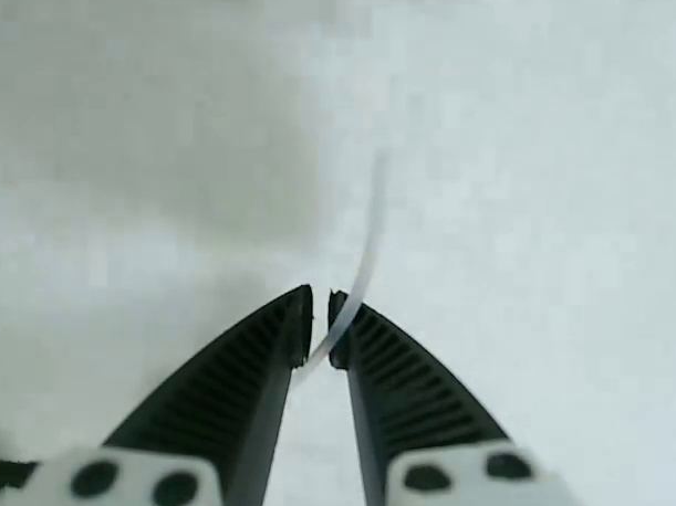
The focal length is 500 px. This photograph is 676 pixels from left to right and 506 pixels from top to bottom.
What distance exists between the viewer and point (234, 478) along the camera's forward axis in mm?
79

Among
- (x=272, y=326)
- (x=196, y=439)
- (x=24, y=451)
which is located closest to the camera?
(x=196, y=439)

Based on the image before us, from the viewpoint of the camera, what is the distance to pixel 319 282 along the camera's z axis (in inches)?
6.32

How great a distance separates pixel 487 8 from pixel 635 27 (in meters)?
0.046

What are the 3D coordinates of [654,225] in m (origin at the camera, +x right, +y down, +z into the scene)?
(0.106, -0.009, 0.167)

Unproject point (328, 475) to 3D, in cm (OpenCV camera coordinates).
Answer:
(-0.4, 8.0, 18.0)

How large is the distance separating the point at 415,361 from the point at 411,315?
0.062 metres

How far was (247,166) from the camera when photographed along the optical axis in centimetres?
14.6

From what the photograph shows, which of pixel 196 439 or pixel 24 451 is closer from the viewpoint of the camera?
pixel 196 439

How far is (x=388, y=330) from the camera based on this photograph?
4.60 inches

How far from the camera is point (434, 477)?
0.077 m

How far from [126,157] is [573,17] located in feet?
0.437

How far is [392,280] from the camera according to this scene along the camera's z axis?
6.39 inches

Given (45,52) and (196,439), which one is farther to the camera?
(45,52)

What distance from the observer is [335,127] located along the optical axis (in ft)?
0.475

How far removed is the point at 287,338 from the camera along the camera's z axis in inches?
4.68

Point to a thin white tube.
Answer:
(368,240)
